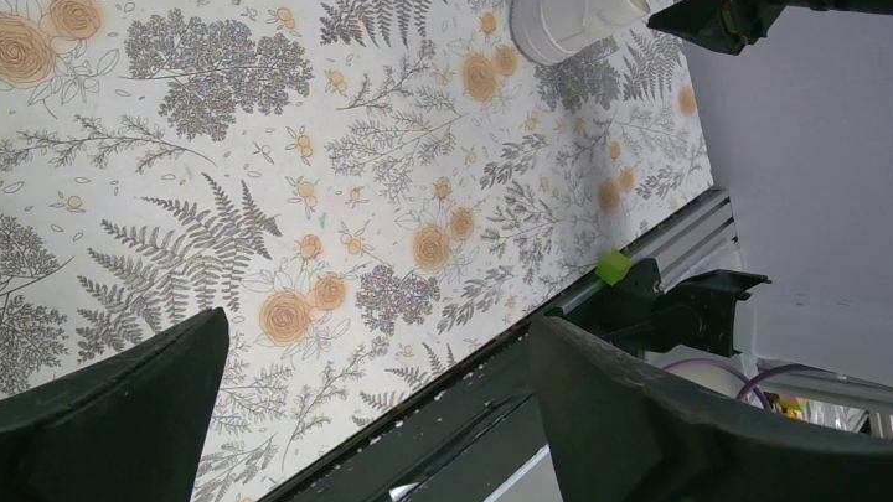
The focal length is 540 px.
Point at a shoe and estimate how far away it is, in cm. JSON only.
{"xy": [578, 4], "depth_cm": 46.9}
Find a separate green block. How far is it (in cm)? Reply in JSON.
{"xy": [614, 264], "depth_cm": 58.9}
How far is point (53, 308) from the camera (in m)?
0.323
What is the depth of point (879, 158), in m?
0.615
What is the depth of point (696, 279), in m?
0.506
